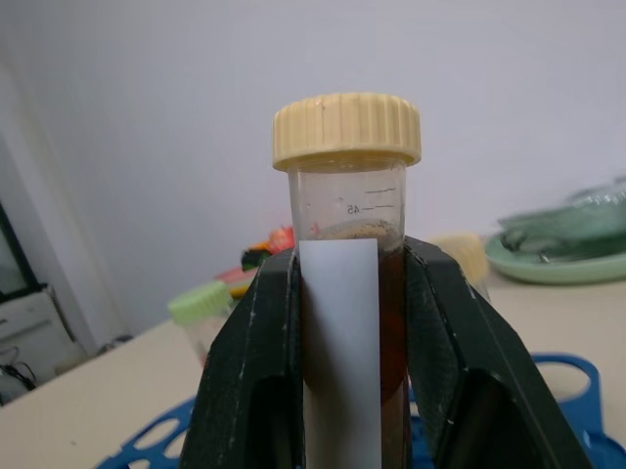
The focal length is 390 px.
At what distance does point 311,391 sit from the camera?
0.08 metres

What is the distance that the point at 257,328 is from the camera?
0.06 m

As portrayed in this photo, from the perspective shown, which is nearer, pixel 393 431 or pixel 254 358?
pixel 254 358

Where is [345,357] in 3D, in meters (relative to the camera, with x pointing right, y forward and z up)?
(0.007, 0.076, -0.025)

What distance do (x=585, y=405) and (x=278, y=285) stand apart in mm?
125

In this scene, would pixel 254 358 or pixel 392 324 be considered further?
pixel 392 324

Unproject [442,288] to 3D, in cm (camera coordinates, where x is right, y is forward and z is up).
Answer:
(2.4, 7.0, -1.1)

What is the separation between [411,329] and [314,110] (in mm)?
48

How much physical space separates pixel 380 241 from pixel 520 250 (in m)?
0.39

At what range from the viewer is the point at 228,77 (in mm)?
771

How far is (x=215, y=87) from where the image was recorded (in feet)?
2.60

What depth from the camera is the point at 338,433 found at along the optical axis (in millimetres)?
79

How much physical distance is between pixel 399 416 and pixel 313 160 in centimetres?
5.8

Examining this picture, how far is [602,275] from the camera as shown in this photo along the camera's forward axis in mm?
312

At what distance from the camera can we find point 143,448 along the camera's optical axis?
0.22m

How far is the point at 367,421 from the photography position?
3.04 inches
